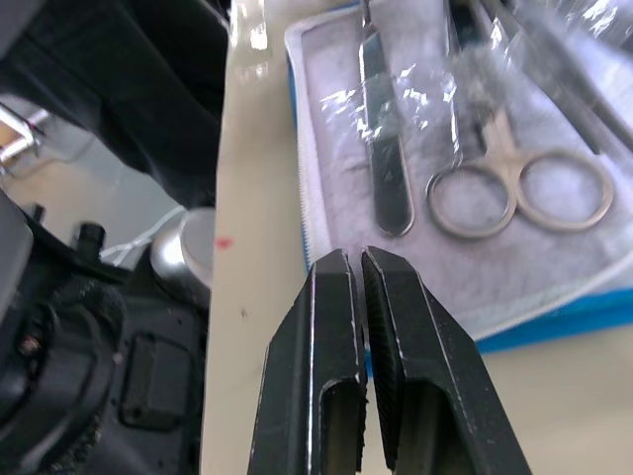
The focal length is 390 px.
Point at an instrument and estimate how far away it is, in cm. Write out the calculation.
Position in the image: (504, 162)
Opposite edges: (462, 162), (579, 231)
Size in the image = sqrt((579 - 462)^2 + (231 - 162)^2) = 136 px
Actual size ≈ 3.5 cm
Distance = focal length * actual size / size in the image = 390 * 3.5 / 136 = 10.0 cm
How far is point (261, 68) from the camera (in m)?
0.217
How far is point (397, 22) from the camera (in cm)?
15.4
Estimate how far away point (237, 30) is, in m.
0.264
